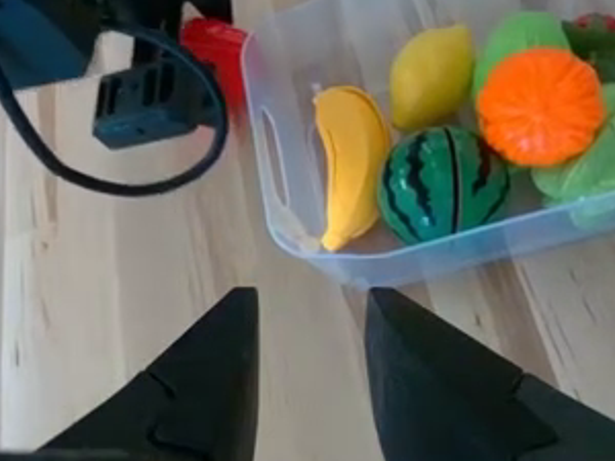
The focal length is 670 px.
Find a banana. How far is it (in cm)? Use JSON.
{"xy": [347, 115], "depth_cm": 34.5}
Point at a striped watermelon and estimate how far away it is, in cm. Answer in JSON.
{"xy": [443, 191], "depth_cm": 30.6}
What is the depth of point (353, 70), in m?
0.395
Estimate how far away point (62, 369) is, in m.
0.391
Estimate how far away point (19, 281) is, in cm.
43.8
